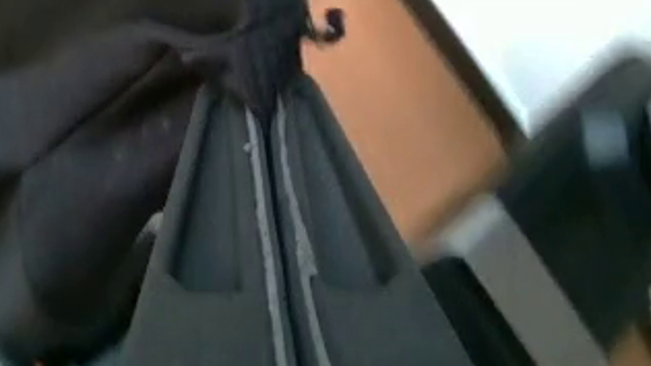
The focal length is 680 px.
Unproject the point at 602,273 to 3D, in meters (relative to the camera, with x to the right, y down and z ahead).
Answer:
(0.192, 0.062, 0.526)

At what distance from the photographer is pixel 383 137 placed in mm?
1570

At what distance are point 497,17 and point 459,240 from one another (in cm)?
113.5

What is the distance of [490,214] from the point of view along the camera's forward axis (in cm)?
48.3

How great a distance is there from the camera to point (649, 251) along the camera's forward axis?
55.3 cm

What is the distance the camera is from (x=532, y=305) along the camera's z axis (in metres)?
0.489

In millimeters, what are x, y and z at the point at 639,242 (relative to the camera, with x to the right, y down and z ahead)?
(226, 42, 549)

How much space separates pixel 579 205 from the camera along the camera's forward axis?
522 mm

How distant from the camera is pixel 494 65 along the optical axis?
1582mm

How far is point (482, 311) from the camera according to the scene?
474mm

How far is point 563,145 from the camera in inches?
20.78

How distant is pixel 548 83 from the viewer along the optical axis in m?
1.525

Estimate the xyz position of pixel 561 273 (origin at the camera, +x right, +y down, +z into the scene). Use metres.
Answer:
(0.158, 0.060, 0.507)
